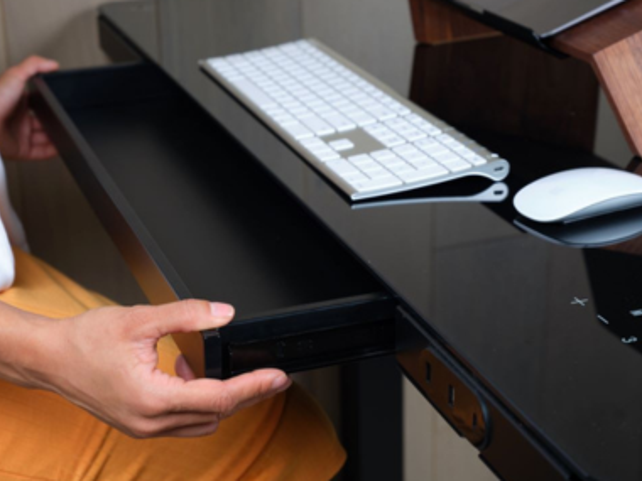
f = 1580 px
Input: Checking: how far is the pull-out drawer seen at (212,225) from my camera right now (centimetres)?
Output: Approximately 126cm.
